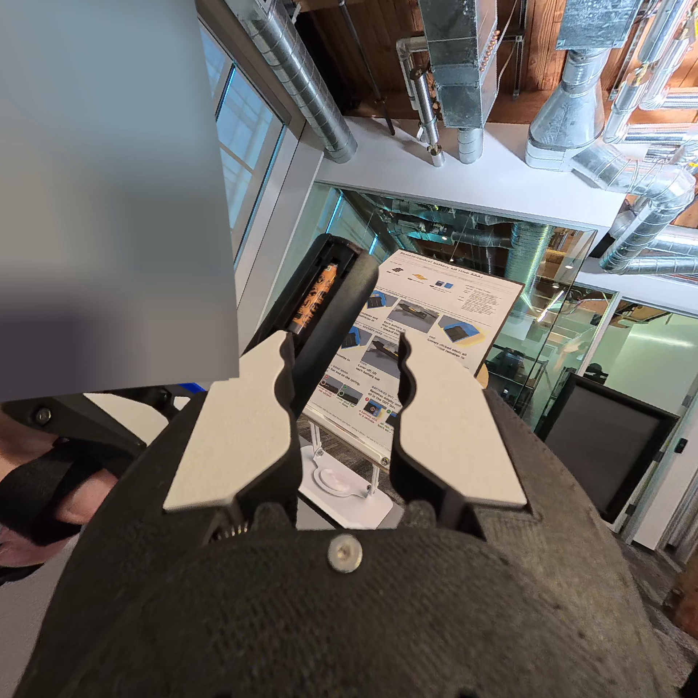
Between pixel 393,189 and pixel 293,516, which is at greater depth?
pixel 393,189
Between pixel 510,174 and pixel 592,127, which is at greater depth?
pixel 510,174
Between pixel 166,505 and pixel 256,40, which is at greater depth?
pixel 256,40
